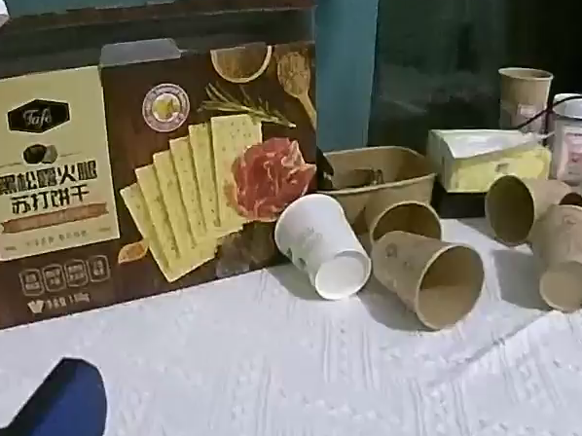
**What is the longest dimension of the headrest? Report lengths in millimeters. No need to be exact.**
Headrest not visible

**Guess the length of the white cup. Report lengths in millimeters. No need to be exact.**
102 millimetres

